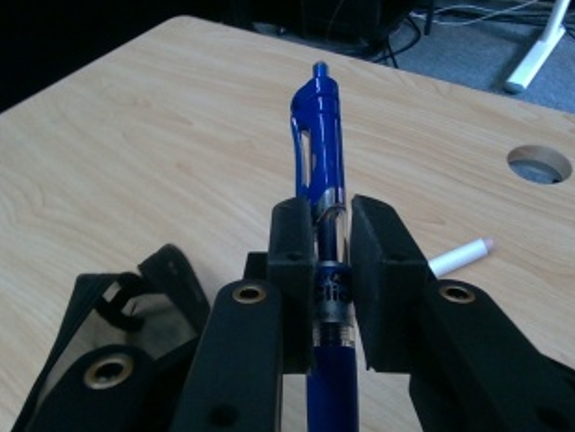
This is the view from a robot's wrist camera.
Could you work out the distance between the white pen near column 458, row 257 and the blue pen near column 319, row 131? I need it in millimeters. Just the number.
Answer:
201
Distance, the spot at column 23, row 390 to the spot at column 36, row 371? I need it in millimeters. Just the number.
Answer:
12
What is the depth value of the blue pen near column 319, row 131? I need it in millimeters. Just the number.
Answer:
117
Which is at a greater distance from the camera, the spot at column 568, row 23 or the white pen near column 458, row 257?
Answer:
spot at column 568, row 23
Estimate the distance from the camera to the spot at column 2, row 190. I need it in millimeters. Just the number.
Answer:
395
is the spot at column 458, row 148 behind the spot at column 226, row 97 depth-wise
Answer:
nope
